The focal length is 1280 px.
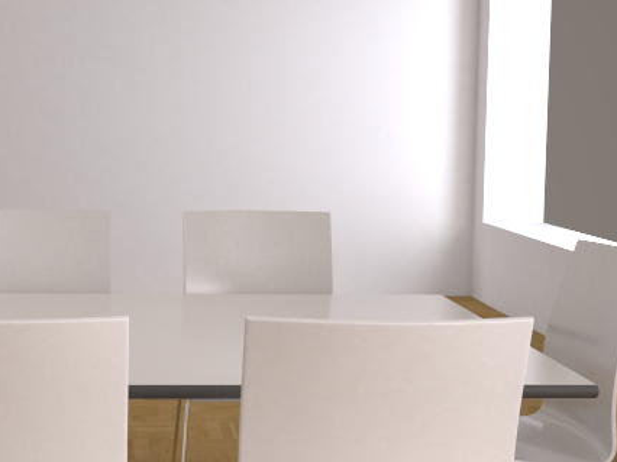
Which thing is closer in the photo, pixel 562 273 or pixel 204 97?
pixel 562 273

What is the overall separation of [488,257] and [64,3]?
319 centimetres

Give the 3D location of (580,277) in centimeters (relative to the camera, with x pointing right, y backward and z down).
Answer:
(69, -338, 12)

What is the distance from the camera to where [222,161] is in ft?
27.8

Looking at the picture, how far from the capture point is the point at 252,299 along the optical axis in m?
3.62

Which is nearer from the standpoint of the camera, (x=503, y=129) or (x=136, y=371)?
(x=136, y=371)

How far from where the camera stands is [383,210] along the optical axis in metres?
8.67

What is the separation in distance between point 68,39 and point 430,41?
2.39 metres

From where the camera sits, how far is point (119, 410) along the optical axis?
2104mm

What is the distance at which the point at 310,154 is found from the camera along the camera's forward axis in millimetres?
8555

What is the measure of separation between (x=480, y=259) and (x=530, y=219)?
0.42 m

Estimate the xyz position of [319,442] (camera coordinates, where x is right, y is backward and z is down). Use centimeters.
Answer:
(2, -216, 35)

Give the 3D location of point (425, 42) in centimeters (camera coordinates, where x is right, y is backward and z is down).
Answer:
(76, -860, -125)

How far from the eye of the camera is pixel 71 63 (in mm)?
8255

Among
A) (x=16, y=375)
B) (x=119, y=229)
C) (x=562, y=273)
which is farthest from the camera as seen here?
(x=119, y=229)

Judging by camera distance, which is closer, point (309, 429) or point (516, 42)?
point (309, 429)

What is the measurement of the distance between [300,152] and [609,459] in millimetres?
5677

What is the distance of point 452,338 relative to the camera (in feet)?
6.89

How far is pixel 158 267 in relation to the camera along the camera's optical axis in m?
8.48

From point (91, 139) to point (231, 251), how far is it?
14.6ft

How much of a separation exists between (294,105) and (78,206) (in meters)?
1.57

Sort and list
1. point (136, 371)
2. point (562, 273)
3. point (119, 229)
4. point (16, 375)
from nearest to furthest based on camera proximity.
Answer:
point (16, 375)
point (136, 371)
point (562, 273)
point (119, 229)

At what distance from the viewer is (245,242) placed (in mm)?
4112
